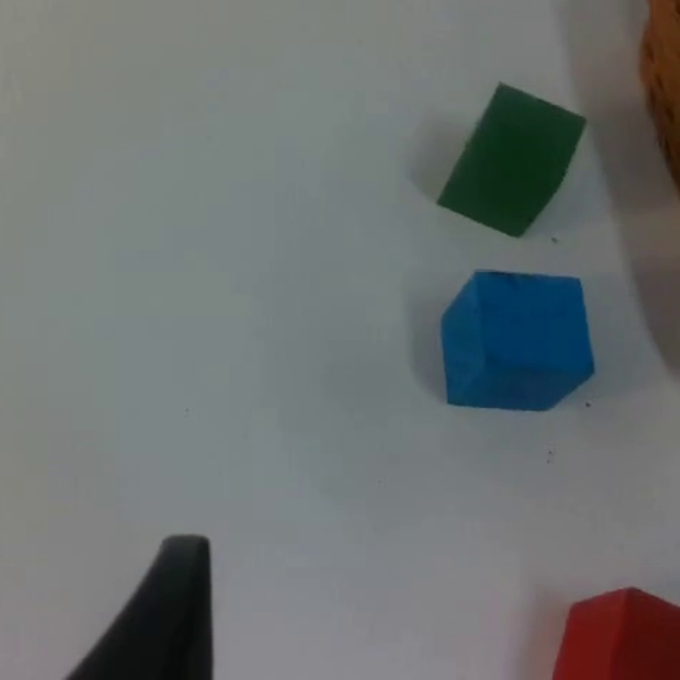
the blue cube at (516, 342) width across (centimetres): 6.9
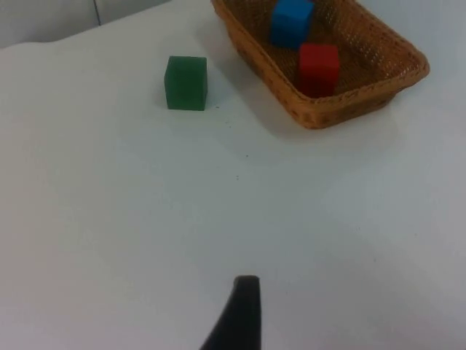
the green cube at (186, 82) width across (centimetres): 5.4
